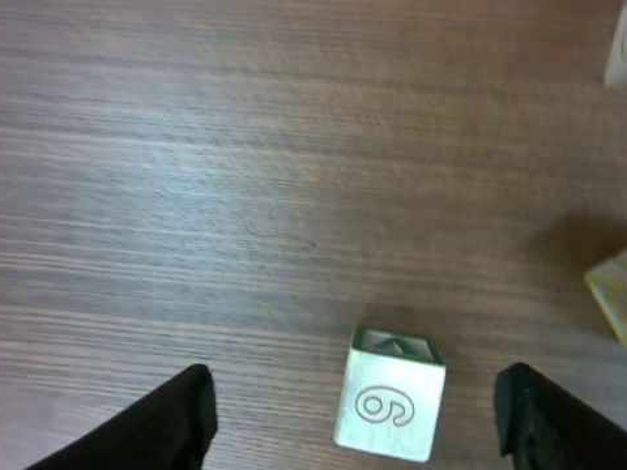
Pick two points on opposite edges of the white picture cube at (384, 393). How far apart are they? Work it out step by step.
Actual size ≈ 2.9 cm
Endpoints: (344, 386), (439, 403)
Size in pixels = √((439 − 344)² + (403 − 386)²) = 97 px
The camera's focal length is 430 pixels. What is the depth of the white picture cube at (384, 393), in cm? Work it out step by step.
Depth = focal length × actual size ÷ size in pixels = 430 × 2.9 ÷ 97 = 12.9 cm
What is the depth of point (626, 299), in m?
0.13
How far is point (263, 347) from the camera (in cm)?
16.3
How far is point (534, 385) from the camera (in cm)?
8.1
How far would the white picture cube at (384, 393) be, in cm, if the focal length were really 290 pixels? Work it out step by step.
Depth = focal length × actual size ÷ size in pixels = 290 × 2.9 ÷ 97 = 8.7 cm
